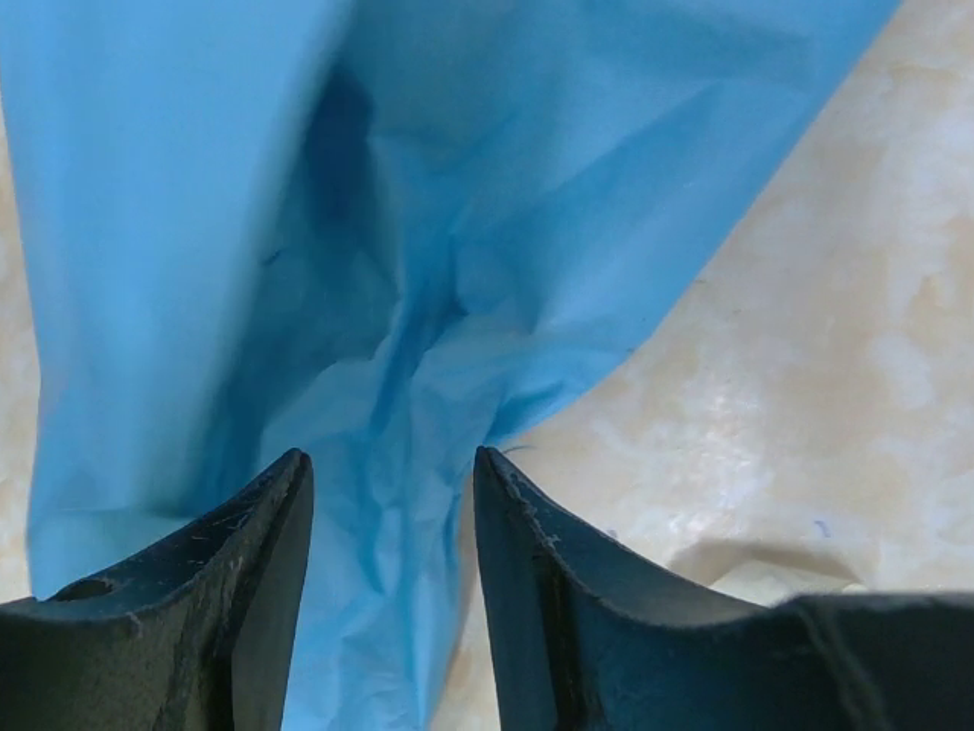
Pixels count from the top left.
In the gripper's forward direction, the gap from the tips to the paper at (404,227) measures 0.082 m.
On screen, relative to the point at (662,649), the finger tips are higher.
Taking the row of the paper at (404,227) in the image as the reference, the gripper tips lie below it.
